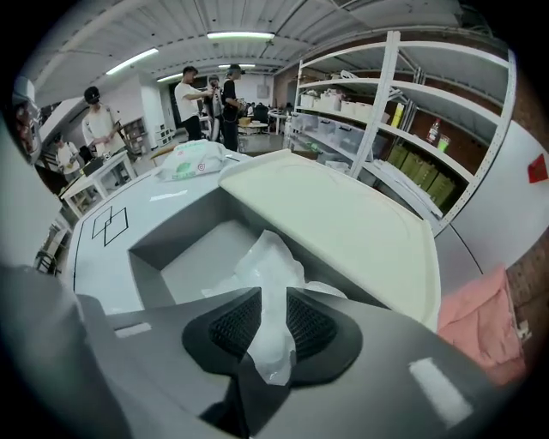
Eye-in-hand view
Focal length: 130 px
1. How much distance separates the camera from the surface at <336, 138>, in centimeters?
About 136.6 cm.
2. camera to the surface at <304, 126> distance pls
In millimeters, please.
That's 1977 mm.
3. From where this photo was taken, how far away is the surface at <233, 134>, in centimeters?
About 189.1 cm.
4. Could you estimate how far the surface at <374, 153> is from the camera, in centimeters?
Maybe 127.0 cm.
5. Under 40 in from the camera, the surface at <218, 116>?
nope
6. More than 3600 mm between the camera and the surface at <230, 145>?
nope
